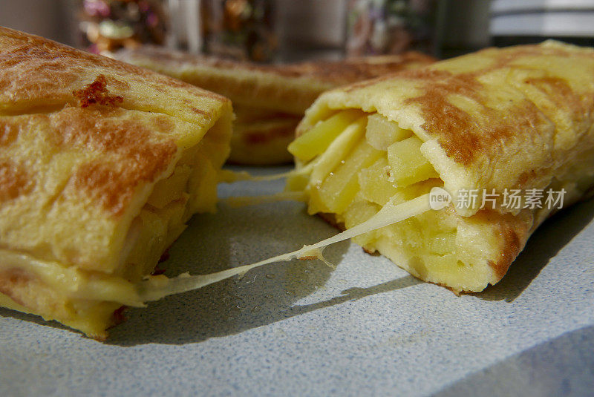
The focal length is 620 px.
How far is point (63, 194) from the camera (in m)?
0.128
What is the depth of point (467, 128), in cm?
15.5
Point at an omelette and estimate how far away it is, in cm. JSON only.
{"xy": [266, 91], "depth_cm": 24.1}
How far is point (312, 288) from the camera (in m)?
0.153
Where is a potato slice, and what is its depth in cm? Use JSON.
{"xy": [322, 135], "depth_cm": 18.6}
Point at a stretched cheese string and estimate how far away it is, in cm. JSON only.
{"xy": [305, 252], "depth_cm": 15.0}
